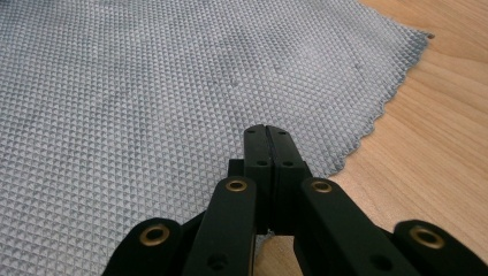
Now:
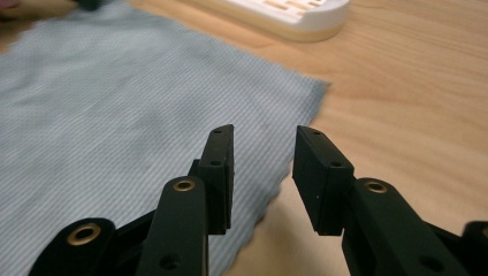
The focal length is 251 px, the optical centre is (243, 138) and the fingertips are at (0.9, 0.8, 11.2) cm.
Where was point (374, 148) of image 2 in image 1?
[474, 110]
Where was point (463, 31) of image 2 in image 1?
out of view
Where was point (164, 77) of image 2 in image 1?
[249, 1]
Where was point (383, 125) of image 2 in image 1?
[486, 89]
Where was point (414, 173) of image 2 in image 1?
out of view
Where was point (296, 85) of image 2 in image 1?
[392, 32]
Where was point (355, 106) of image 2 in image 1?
[454, 65]
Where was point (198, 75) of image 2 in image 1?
[287, 5]
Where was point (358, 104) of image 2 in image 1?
[458, 63]
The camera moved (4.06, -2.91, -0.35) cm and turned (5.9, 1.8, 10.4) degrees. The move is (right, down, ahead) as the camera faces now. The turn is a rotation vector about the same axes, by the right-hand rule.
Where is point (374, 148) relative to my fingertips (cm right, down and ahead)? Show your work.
In image 1: (474, 110)
Lens distortion: small
Corrected for the turn = (474, 110) rotated by (-5.9, -1.8, -10.4) degrees = (451, 97)
Disparity in x = 451 - 374 = 77 px
Pixels from centre = 451 - 243 = 208 px
Depth = (focal length * move right - pixels from centre * move ahead) / disparity = (251 * 4.06 - 208 * (-0.35)) / 77 = (1019.06 - (-72.8)) / 77 = 1091.86 / 77 = 14.2 cm
Right of the camera = (x - centre x) * depth / focal length = (374 - 243) * 14.2 / 251 = 7.4 cm
Down from the camera = (y - centre y) * depth / focal length = (148 - 138) * 14.2 / 251 = 0.6 cm
From the fingertips = (right, down, depth) - fingertips = (7.4, 0.6, 14.2) - (0.9, 0.8, 11.2) = (6.5, -0.2, 3.0) cm
Would closing now pinch that exact spot? no
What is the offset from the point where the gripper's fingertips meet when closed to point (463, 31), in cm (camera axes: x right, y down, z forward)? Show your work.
In image 1: out of view, so can't triangulate
Depth by eye ~ 19.5 cm
Right of the camera ~ 17.3 cm
Down from the camera ~ -8.4 cm
From the fingertips = (right, down, depth) - fingertips = (17.3, -8.4, 19.5) - (0.9, 0.8, 11.2) = (16.4, -9.2, 8.3) cm
Would closing now pinch that exact spot? no
